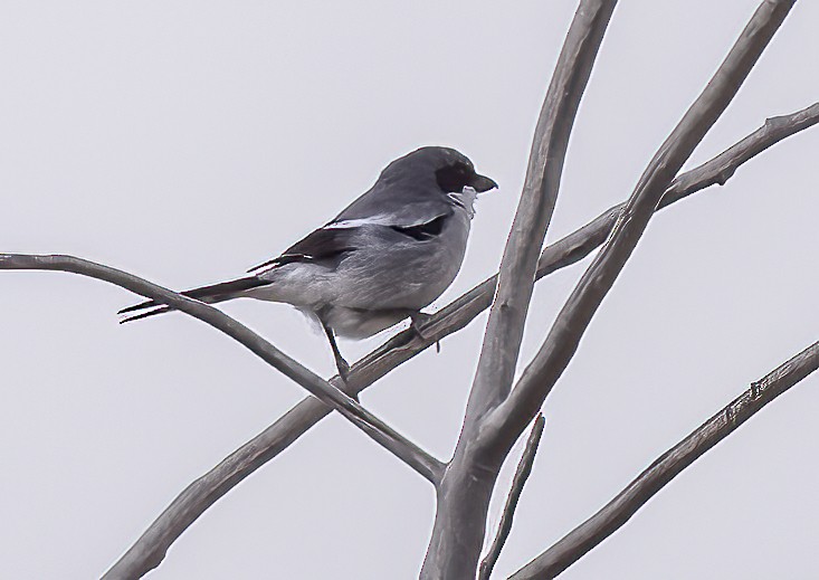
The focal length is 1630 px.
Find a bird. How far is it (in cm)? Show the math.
Pixel: (369, 254)
Edges: (121, 321), (496, 187)
Size in the image = sqrt((496 - 121)^2 + (321 - 187)^2) = 398 px
Real size ≈ 20.0 cm
Distance from the camera = focal length * real size / size in the image = 1630 * 20.0 / 398 = 81.9 cm
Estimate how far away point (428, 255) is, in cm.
82.3
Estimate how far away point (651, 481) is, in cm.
52.4
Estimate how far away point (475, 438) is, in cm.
52.8
